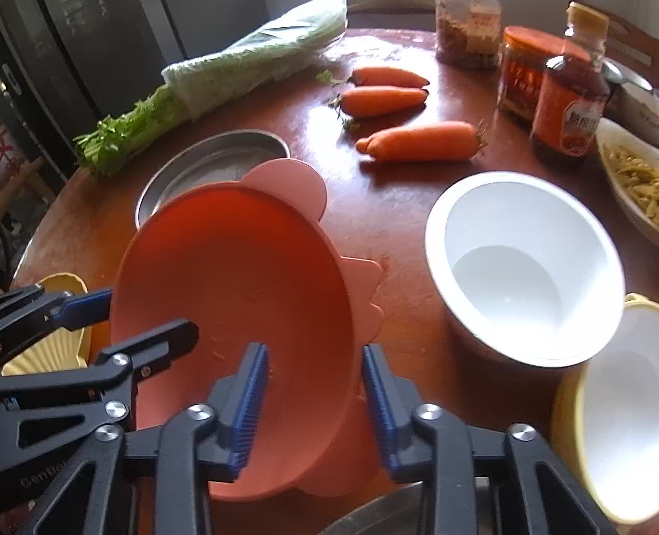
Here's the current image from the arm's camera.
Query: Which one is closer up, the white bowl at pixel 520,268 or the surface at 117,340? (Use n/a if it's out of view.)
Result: the surface at 117,340
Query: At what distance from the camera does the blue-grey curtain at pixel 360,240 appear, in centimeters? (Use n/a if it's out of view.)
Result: n/a
